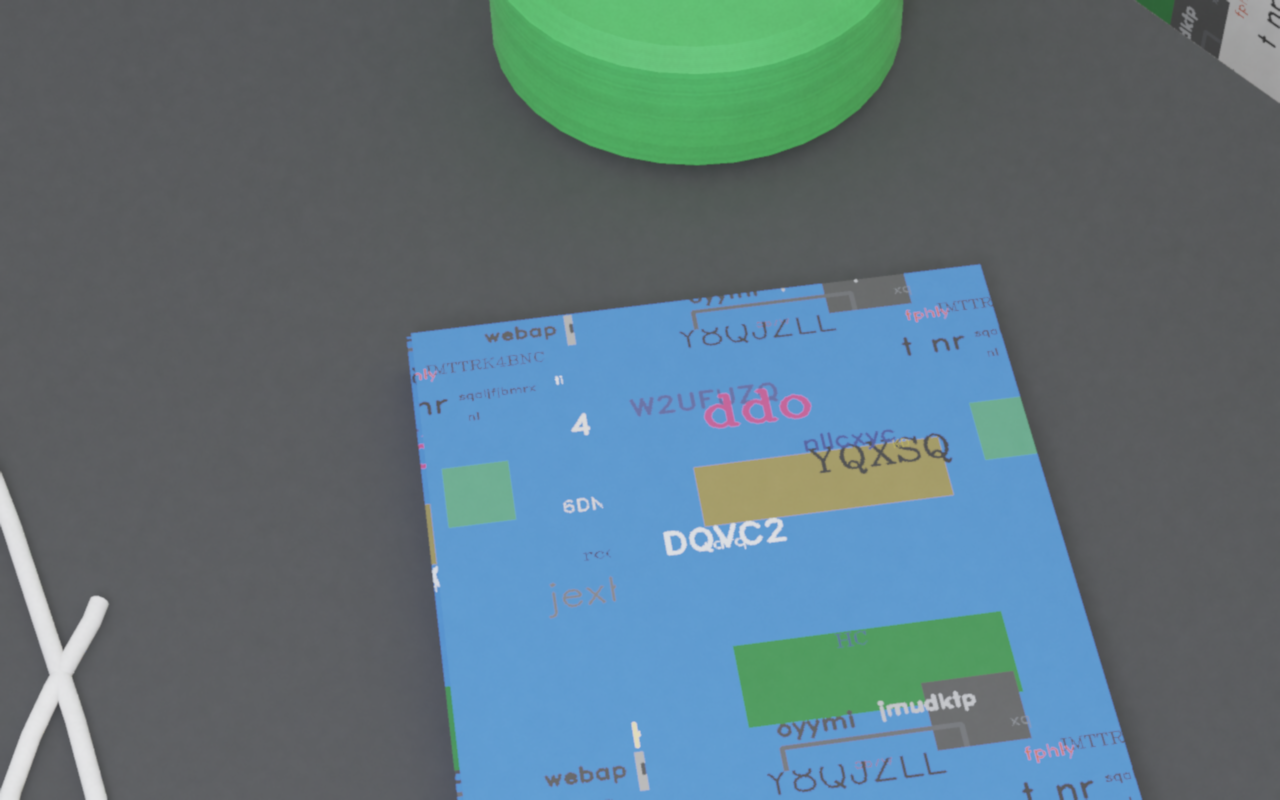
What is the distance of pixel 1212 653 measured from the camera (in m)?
0.486

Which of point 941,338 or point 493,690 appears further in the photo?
point 941,338

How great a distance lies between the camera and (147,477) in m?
0.518

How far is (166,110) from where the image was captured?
1.914 ft

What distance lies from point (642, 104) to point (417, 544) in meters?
0.111

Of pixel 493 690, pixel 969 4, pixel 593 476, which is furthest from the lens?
pixel 969 4

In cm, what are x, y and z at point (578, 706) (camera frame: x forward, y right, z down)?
(46.9, -1.1, 5.5)

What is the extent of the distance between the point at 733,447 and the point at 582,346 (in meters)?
0.040

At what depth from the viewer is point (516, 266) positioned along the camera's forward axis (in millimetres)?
551

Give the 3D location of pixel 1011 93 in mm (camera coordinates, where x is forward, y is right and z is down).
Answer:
(581, 83, -68)

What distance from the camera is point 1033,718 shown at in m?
0.465

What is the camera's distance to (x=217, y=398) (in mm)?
530

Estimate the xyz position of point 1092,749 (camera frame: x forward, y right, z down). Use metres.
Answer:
(0.461, 0.080, 0.062)

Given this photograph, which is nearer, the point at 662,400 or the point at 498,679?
the point at 498,679

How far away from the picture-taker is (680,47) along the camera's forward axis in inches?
21.35

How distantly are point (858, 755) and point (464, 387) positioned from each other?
0.371ft

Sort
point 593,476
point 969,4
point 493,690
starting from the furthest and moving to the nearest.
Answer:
1. point 969,4
2. point 593,476
3. point 493,690

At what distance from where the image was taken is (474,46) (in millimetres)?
594

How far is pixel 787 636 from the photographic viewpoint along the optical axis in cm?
47.7

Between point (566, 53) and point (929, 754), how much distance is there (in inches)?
6.94

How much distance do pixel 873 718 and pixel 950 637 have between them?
0.075ft

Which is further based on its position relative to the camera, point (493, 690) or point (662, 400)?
point (662, 400)

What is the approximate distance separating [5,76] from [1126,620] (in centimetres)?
28.2
